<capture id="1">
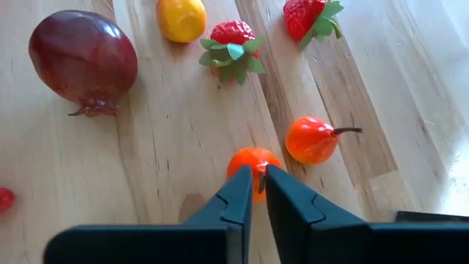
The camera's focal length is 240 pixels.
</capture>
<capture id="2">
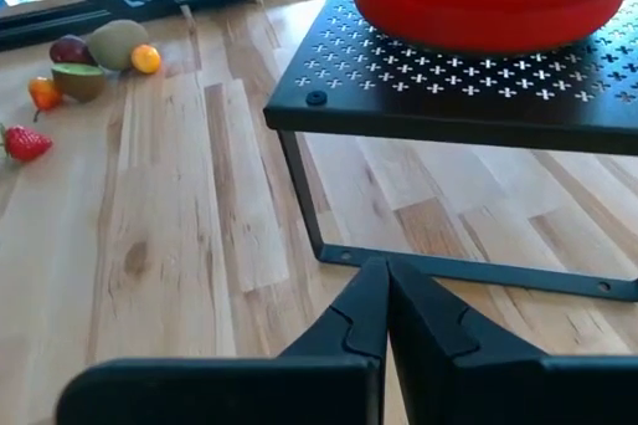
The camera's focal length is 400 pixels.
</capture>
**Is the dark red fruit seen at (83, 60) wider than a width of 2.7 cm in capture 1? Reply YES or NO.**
YES.

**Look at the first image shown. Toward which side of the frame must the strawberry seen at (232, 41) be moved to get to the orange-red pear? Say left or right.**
Right.

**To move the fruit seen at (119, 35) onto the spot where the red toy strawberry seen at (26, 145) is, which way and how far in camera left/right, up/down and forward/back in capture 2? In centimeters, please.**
Left: 3.9 cm / down: 14.2 cm / back: 8.8 cm.

